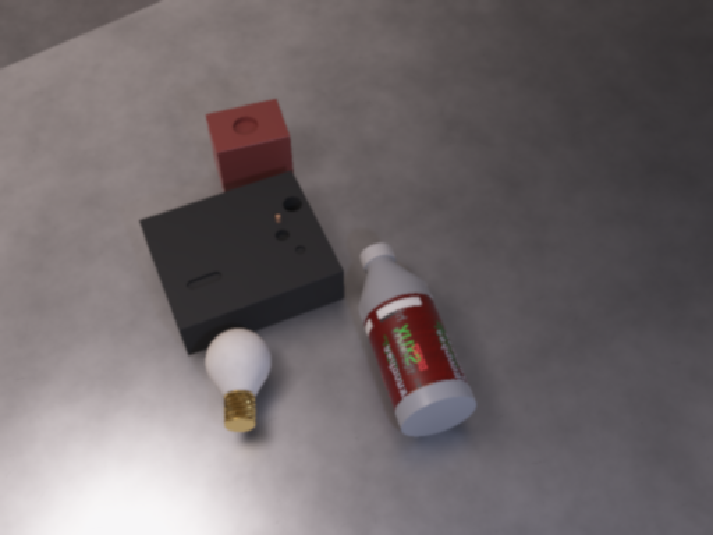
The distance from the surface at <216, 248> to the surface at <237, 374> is 12.8 cm.
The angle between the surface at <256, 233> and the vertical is 90°.
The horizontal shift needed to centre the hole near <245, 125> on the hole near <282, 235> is 11.5 cm.
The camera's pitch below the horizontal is 56°.
